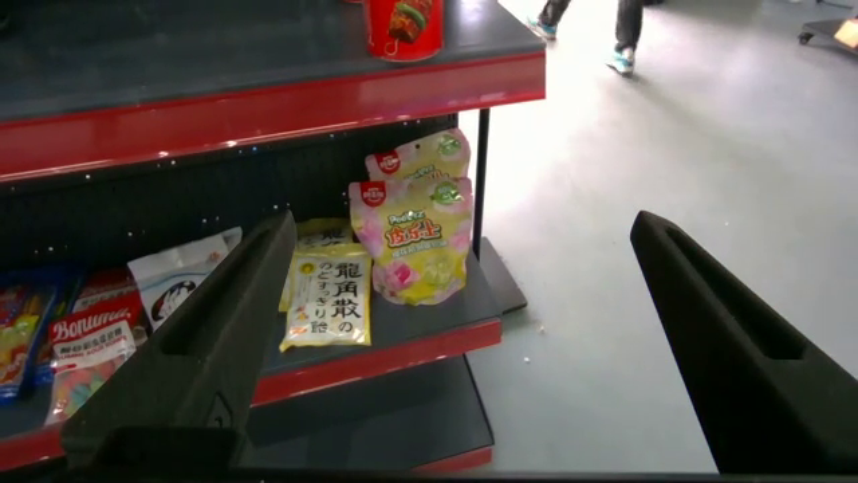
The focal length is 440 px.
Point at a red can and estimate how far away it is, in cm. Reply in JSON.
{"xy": [404, 20], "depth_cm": 33.9}
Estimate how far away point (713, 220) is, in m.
1.71
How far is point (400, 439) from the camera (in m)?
0.97
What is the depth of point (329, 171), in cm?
79.3
